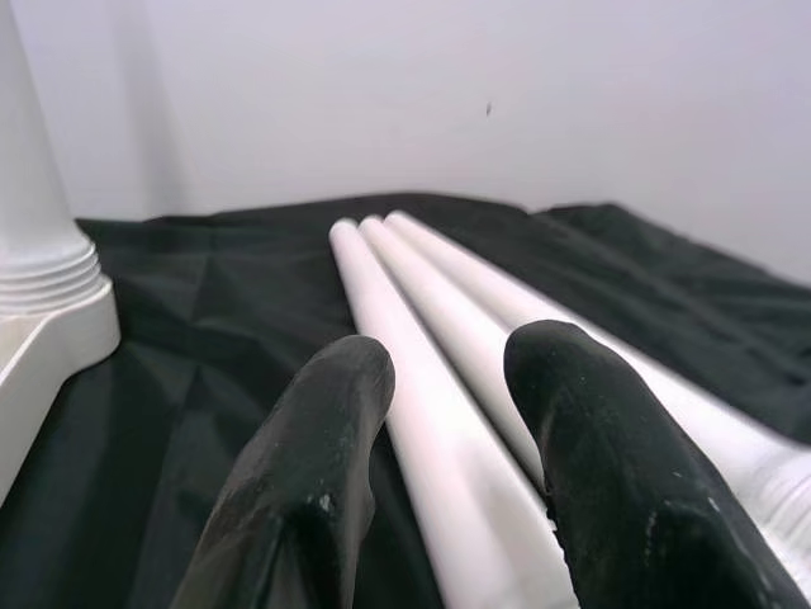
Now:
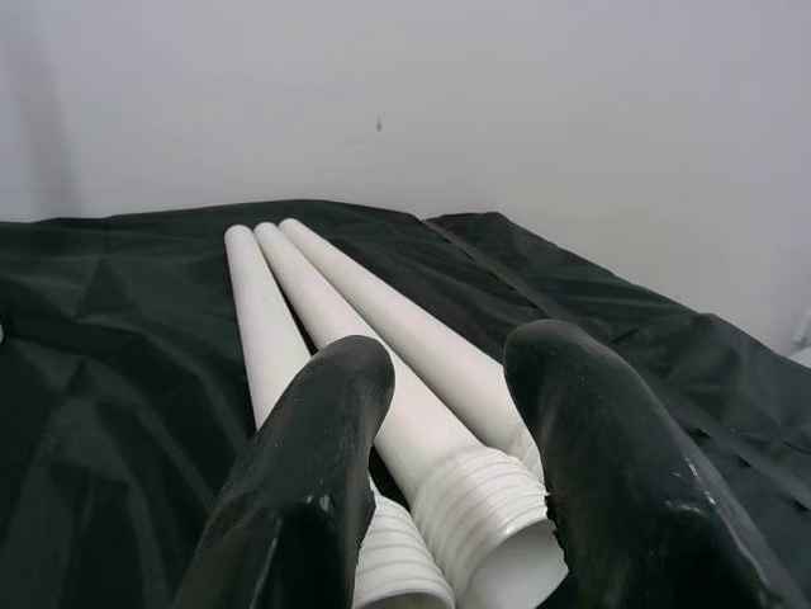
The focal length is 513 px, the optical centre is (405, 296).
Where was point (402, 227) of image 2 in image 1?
[514, 221]
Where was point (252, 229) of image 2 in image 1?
[359, 224]
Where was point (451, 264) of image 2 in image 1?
[575, 261]
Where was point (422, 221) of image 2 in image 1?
[532, 214]
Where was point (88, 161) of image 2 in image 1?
[195, 158]
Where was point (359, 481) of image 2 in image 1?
on the gripper
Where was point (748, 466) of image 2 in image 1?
out of view
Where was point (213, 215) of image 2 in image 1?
[316, 210]
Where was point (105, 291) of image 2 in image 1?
[216, 291]
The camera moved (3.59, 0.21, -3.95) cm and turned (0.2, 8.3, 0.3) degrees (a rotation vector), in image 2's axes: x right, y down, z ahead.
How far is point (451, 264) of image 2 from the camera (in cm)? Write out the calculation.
In image 1: (575, 261)
Lens distortion: small
Without the rotation = (575, 261) rotated by (-0.2, -8.3, -0.3) degrees = (496, 263)
Disparity in x = 496 − 451 = 45 px
Pixels from centre = 496 − 405 = 91 px
Depth = (focal length × move right − pixels from centre × move ahead) / disparity = (513 × 3.59 − 91 × (-3.95)) / 45 = (1841.67 − (-359.45)) / 45 = 2201.12 / 45 = 48.9 cm
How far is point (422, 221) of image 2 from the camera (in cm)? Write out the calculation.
In image 1: (532, 214)
Lens distortion: small
Without the rotation = (532, 214) rotated by (-0.2, -8.3, -0.3) degrees = (455, 217)
Disparity in x = 455 − 422 = 33 px
Pixels from centre = 455 − 405 = 50 px
Depth = (focal length × move right − pixels from centre × move ahead) / disparity = (513 × 3.59 − 50 × (-3.95)) / 33 = (1841.67 − (-197.5)) / 33 = 2039.17 / 33 = 61.8 cm
